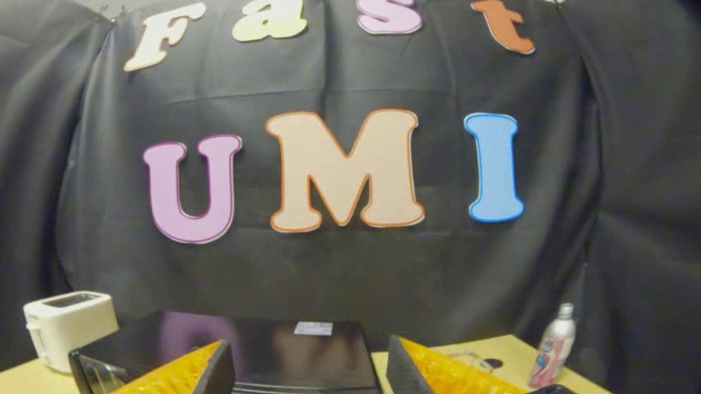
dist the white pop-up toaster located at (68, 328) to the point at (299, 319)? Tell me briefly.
It comes to 530 millimeters.

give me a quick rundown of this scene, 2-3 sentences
A gripper with orange-yellow fingers faces a light yellow table set against a dark curtain. Colourful cut-out letters on the curtain spell "Fast UMI". On the table there's a white toaster-like appliance on the left, a glossy black appliance in the middle and a bottle on the right.

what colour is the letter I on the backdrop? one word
Blue

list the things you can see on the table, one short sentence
There's a white toaster-like appliance, a glossy black boxy appliance with a small label on top, and a silver and pink bottle.

